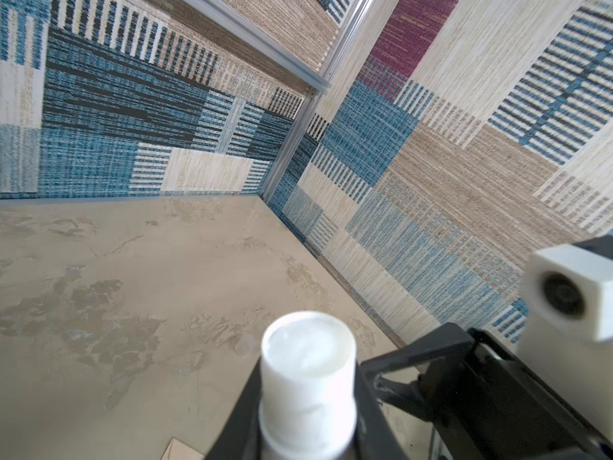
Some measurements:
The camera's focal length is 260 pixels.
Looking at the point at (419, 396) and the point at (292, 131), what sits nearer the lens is the point at (419, 396).
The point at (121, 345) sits 34 cm from the camera.
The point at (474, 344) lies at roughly 18 cm from the camera.
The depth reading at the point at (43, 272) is 35 cm.
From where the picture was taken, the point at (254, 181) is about 85 cm away.
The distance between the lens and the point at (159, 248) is 49 cm.
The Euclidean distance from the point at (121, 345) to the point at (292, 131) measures 67 cm.
